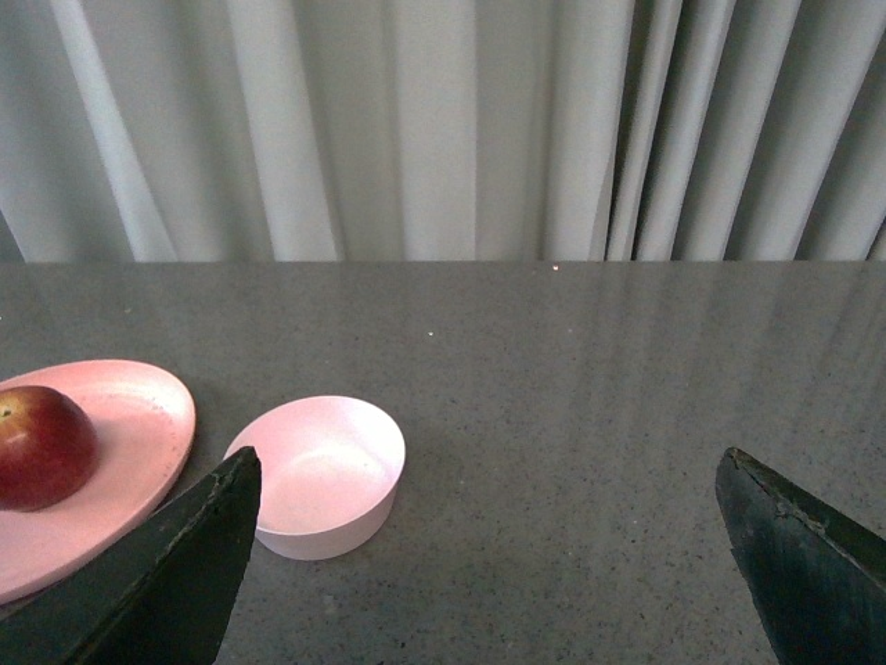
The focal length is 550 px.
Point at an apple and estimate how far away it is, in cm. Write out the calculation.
Location: (47, 435)
Endpoints: (49, 388), (49, 504)
Span in pixels = 504 - 388 = 116 px
Real span ≈ 7.8 cm
Distance from the camera = focal length · real span / span in pixels = 550 · 7.8 / 116 = 37.0 cm
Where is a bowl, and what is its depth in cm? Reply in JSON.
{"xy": [330, 450], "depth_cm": 41.8}
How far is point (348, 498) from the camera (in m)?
0.386
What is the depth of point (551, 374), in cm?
51.0
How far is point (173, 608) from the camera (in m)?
0.074
